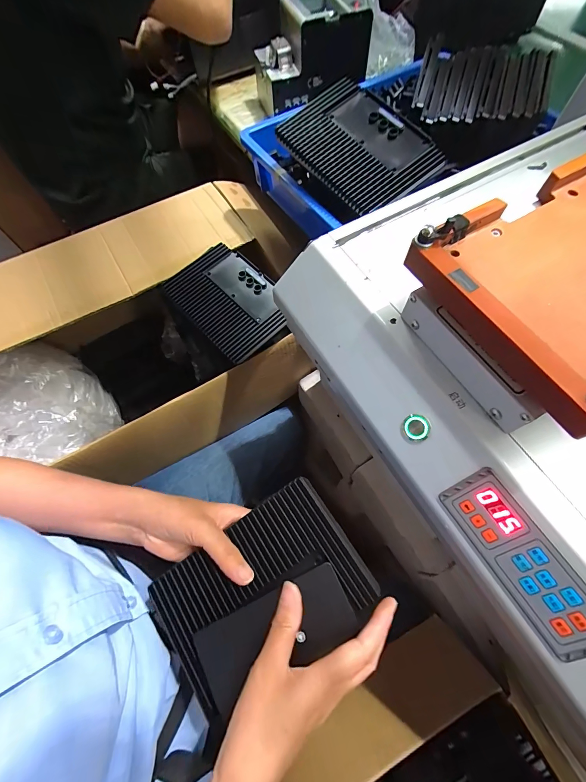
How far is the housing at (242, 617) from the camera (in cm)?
30.5
